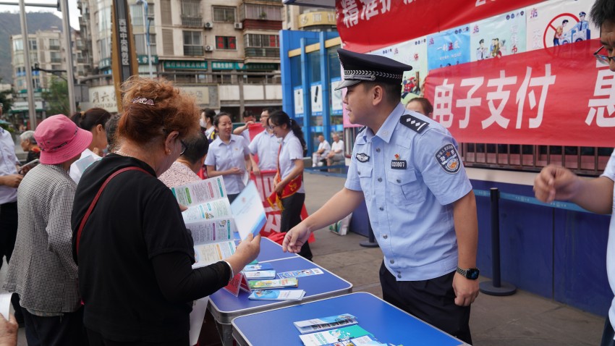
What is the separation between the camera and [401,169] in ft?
6.44

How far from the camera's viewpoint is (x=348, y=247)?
232 inches

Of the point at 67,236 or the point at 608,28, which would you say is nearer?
the point at 608,28

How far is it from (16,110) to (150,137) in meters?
67.3

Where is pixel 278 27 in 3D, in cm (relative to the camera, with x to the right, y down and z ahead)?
(-256, -1299, 3966)

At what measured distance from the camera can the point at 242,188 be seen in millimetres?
5574

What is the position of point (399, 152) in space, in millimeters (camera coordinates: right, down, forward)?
(409, -92, 1979)

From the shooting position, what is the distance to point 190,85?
31.3 m

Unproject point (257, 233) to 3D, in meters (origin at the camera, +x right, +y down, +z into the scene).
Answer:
(-0.22, 0.27, 2.01)

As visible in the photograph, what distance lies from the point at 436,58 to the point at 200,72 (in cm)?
3432

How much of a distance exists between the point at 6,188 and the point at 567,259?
481cm

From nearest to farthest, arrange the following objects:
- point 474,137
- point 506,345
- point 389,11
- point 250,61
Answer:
point 506,345 → point 474,137 → point 389,11 → point 250,61

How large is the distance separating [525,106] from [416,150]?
2.07 metres

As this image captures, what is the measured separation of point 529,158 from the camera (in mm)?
3805

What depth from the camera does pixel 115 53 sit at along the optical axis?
5.26 meters

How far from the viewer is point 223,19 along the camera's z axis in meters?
37.7

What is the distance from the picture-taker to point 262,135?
6.14 metres

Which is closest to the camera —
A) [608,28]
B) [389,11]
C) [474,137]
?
[608,28]

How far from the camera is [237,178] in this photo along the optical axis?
5.54 meters

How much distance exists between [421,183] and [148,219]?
1146 mm

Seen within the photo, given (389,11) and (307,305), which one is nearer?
(307,305)

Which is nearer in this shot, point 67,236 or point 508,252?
point 67,236

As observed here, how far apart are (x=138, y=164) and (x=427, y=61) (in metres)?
3.59
